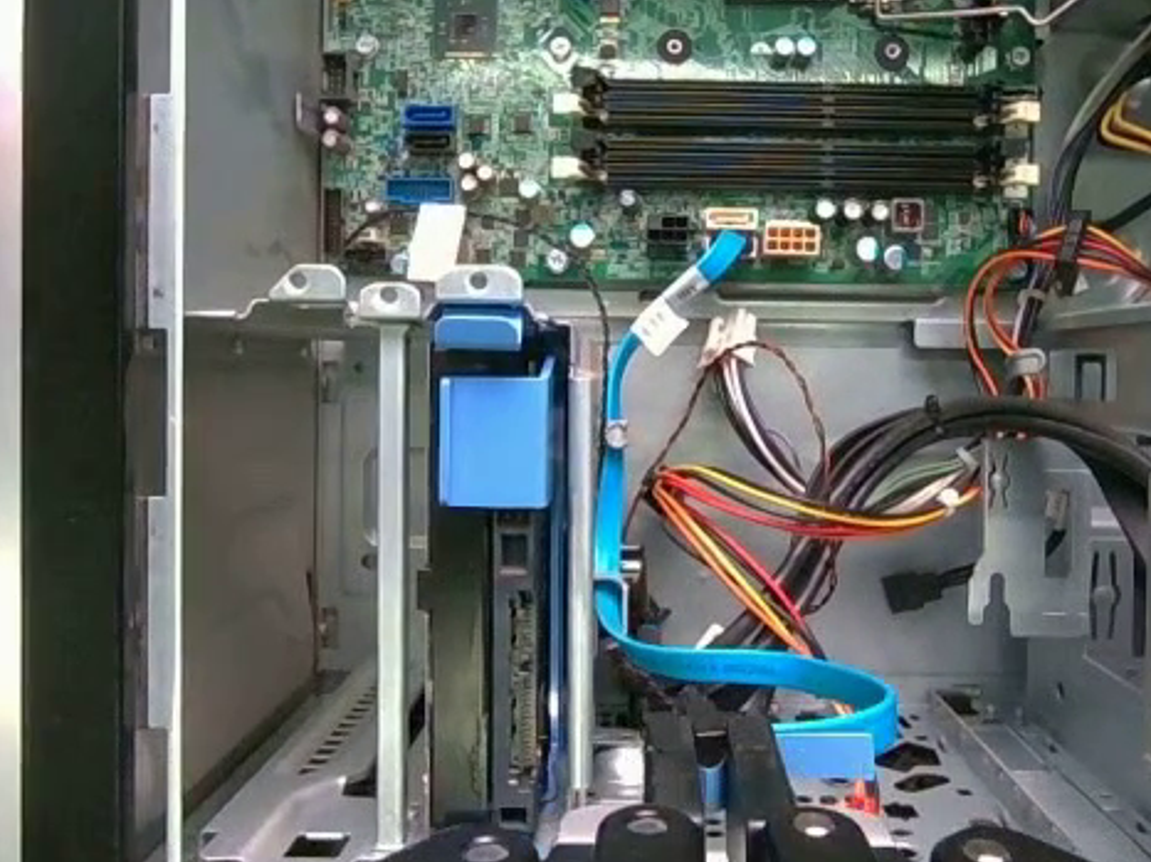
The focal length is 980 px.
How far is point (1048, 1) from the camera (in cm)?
32.2
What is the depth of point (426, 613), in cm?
20.1
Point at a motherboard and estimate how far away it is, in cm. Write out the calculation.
Location: (611, 35)
Opposite edges: (326, 22), (1035, 34)
Apparent size = √((1035 − 326)² + (34 − 22)²) = 709 px
True size ≈ 24.2 cm
Depth = focal length × true size ÷ apparent size = 980 × 24.2 ÷ 709 = 33.4 cm
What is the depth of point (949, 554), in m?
0.350
